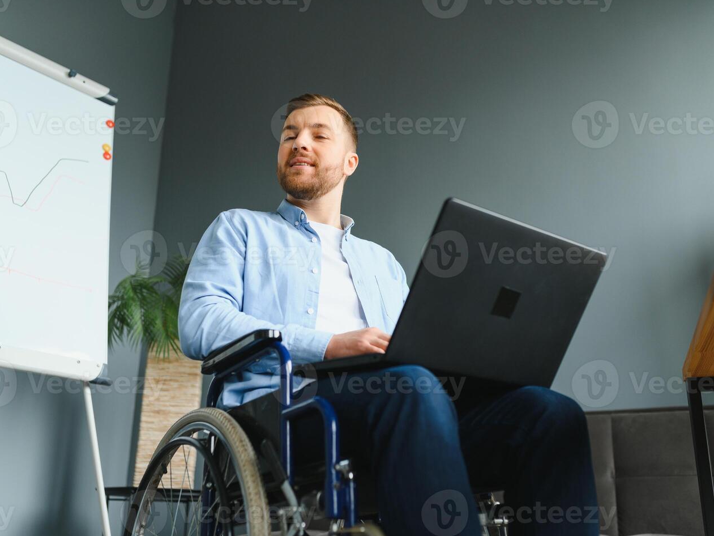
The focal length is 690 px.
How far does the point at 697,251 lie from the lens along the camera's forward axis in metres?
2.77

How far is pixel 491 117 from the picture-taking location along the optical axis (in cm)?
321

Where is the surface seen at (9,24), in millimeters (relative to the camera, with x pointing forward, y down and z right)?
(2654, -948, -1353)

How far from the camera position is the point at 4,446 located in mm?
2500

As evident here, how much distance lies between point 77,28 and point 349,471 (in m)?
2.79

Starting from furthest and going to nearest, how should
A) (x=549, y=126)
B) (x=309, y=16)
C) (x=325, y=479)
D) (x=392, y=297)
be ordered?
(x=309, y=16)
(x=549, y=126)
(x=392, y=297)
(x=325, y=479)

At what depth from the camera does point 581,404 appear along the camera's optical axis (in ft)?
8.87

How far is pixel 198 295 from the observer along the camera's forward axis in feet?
4.63

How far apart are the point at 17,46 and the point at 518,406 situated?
203 centimetres

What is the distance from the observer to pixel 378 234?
3.24 m

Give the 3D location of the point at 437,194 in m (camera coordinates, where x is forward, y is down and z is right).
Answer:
(3.20, -0.34, 0.37)

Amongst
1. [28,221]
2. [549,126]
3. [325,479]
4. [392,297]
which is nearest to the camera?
[325,479]

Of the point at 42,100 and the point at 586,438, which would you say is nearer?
the point at 586,438

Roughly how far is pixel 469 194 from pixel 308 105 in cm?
139

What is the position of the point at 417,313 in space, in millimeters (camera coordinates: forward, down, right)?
(1077, 70, 94)

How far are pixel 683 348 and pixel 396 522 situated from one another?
2.09 meters

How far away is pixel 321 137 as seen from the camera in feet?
6.07

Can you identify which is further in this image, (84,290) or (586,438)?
(84,290)

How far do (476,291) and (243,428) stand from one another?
485mm

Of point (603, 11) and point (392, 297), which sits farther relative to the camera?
point (603, 11)

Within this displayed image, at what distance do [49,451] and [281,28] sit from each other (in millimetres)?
2442

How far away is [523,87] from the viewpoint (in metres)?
3.20

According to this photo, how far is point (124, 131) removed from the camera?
3436 millimetres
